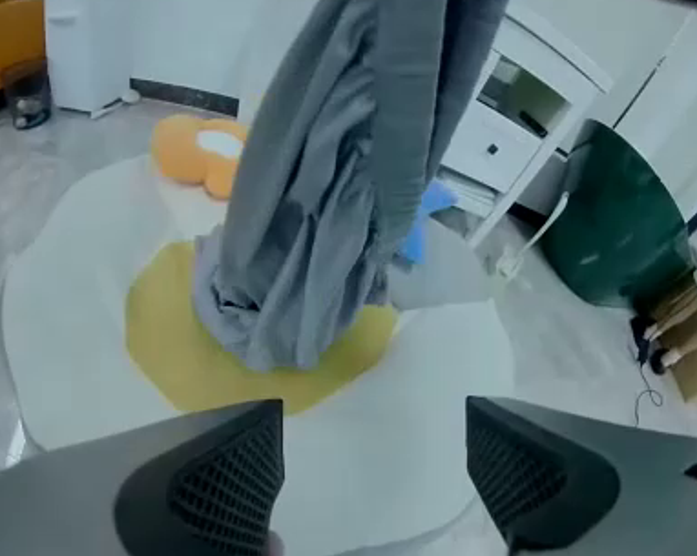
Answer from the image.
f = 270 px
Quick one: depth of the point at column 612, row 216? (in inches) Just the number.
33.3
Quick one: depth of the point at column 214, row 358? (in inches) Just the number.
13.1
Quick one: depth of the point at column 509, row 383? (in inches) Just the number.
15.3
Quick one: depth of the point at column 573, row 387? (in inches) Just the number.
29.4
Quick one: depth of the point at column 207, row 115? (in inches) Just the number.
44.5
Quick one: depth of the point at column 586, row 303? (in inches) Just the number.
42.8
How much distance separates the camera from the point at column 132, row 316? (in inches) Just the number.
13.0
